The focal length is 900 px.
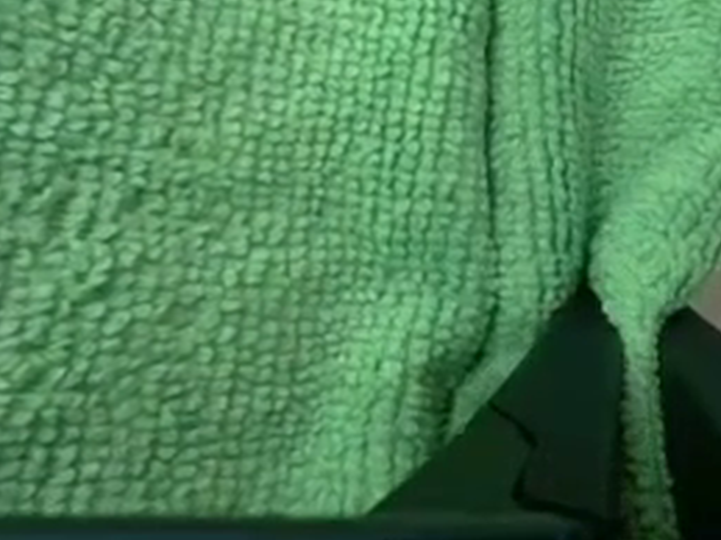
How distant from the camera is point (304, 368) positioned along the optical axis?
97mm

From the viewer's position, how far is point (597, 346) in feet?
0.286

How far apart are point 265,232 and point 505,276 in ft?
0.086

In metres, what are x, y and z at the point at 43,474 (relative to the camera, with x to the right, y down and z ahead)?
(-0.028, 0.018, 0.091)

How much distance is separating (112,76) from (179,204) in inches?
0.55

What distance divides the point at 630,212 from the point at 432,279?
2.4 centimetres

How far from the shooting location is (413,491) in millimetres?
64

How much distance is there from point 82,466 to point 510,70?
0.060 m

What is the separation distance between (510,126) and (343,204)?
0.070ft

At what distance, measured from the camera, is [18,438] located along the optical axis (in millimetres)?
90

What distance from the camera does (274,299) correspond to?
0.097 m

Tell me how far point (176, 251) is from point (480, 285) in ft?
0.103

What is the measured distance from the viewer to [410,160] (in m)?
0.100

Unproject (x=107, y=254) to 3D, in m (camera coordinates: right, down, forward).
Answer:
(-0.023, -0.002, 0.093)

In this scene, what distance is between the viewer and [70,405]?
9.1cm

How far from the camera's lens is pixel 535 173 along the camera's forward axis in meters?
0.101

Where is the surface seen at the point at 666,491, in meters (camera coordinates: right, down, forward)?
(0.029, 0.021, 0.083)

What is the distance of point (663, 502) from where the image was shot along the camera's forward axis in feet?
0.276
